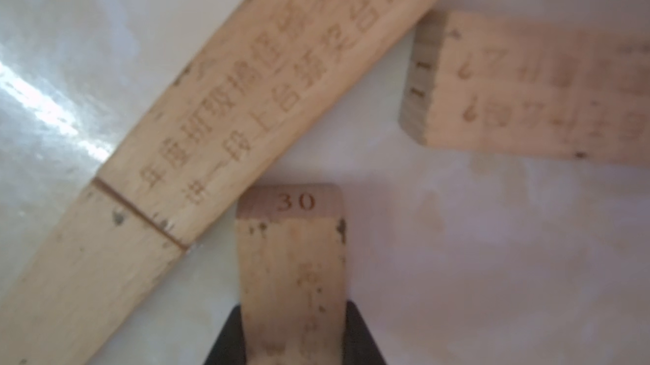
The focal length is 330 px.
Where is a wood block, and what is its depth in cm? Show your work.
Pixel: (289, 220)
Edge pixels: (241, 306), (346, 305)
Span in pixels = √((346 − 241)² + (306 − 305)²) = 105 px
Real span ≈ 2.5 cm
Depth = focal length × real span ÷ span in pixels = 330 × 2.5 ÷ 105 = 7.9 cm
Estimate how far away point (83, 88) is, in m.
0.08
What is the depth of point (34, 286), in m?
0.07
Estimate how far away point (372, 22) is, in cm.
6.0
